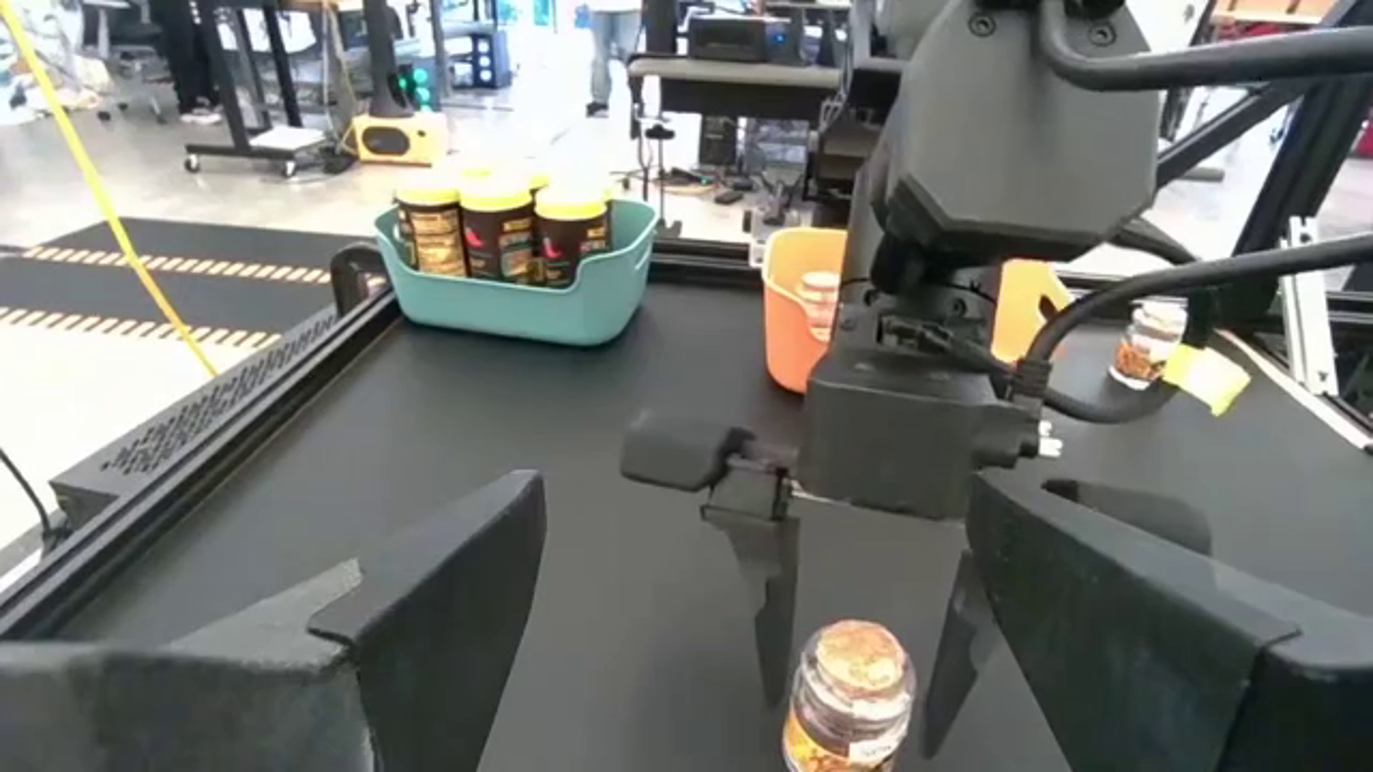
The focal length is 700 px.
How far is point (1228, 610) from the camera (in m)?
0.065
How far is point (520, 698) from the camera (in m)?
0.283
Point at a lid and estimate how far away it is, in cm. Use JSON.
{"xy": [569, 202], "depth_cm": 49.9}
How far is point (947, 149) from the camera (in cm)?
16.4
